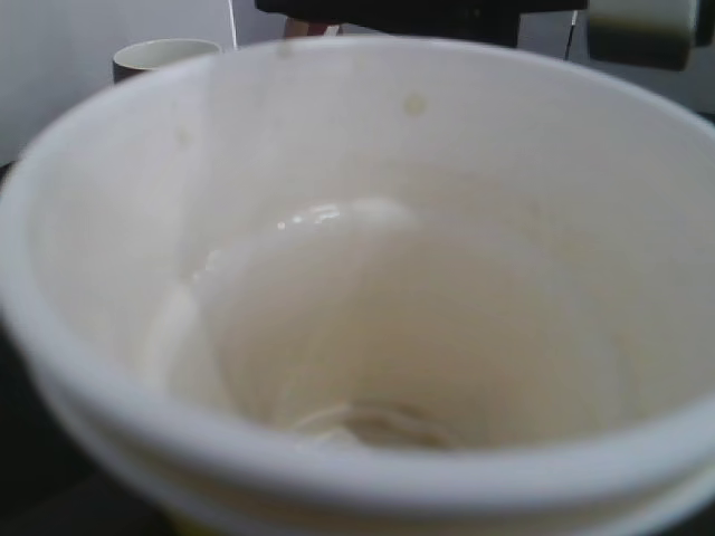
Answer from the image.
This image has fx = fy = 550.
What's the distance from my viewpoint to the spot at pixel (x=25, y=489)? 0.211 m
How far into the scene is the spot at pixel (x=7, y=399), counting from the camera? 0.246 m
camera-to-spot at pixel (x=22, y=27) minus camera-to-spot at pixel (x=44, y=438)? 0.205 m
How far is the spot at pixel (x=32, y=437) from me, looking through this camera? 0.230 m
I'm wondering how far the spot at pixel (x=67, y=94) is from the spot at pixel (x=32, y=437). 0.350 m
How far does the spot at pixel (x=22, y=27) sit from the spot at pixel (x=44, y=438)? 0.351 m
